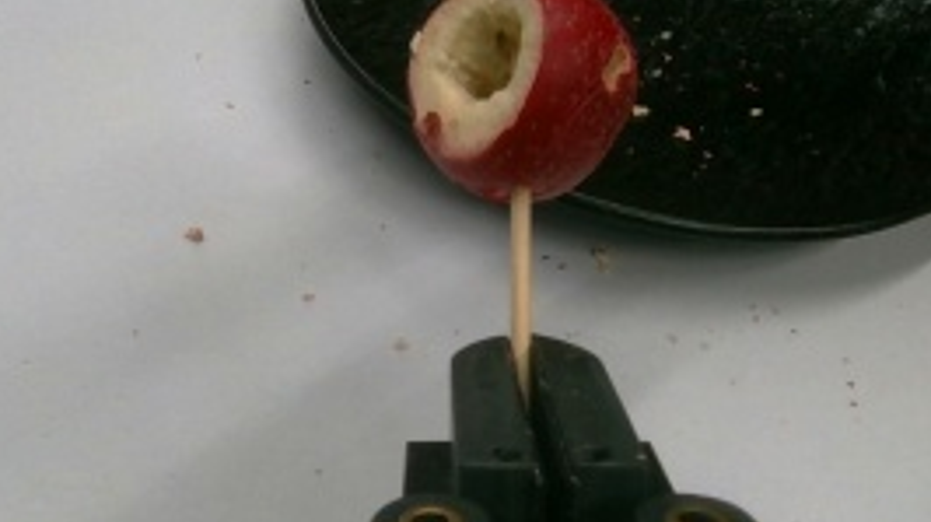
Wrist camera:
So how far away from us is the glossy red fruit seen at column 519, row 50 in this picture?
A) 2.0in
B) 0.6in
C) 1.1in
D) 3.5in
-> D) 3.5in
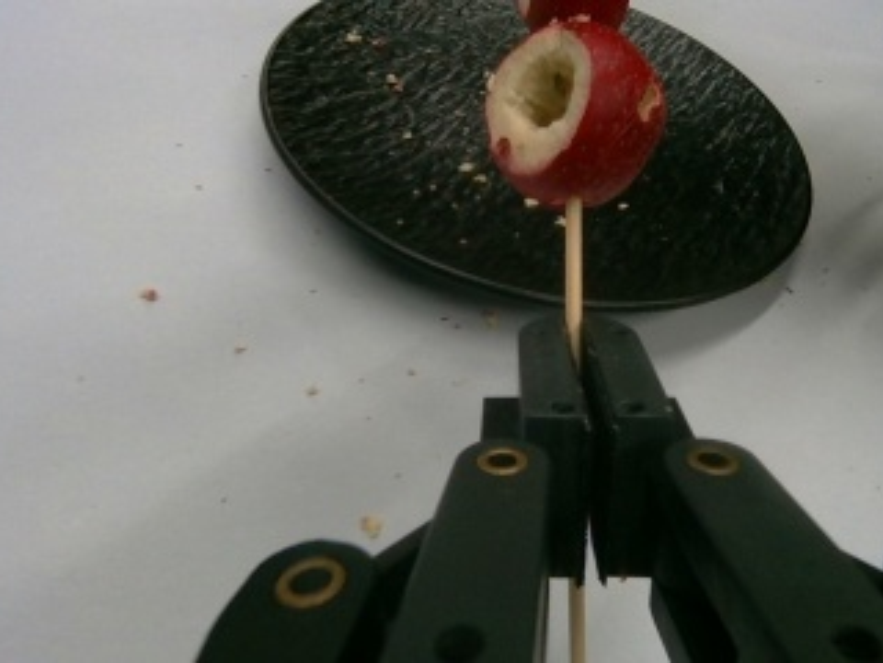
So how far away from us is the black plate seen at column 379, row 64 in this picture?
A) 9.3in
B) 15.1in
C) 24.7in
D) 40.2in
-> A) 9.3in
